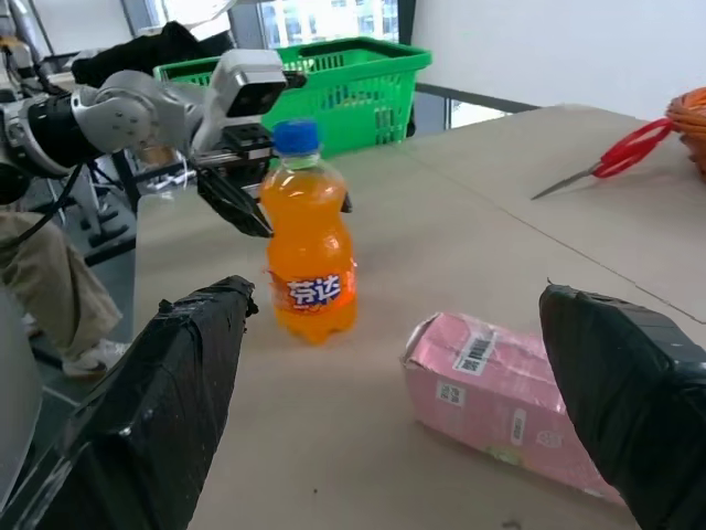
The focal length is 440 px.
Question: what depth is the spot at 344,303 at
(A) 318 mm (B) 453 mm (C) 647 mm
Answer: A

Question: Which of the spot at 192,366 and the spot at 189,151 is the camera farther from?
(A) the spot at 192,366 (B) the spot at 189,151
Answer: B

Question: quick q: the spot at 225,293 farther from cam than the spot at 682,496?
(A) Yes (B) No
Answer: A

